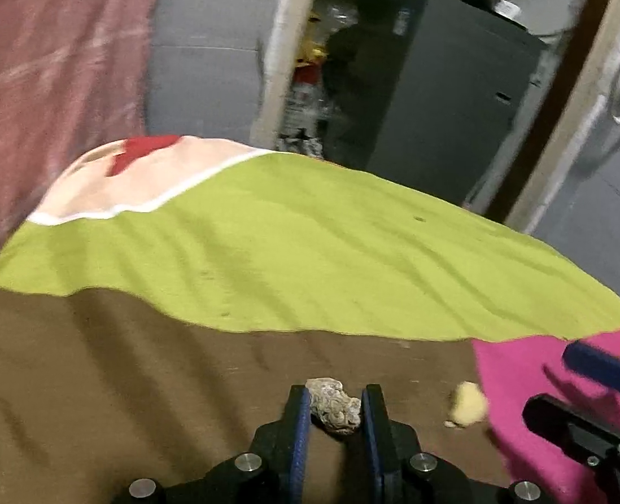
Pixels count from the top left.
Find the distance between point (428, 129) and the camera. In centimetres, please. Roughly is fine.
102 centimetres
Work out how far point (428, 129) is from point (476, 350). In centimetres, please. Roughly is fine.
101 centimetres
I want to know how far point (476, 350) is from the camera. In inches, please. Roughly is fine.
7 inches
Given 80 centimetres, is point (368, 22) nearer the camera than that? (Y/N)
N
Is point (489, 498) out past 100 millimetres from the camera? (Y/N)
N
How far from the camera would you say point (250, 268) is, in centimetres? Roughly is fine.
18 centimetres
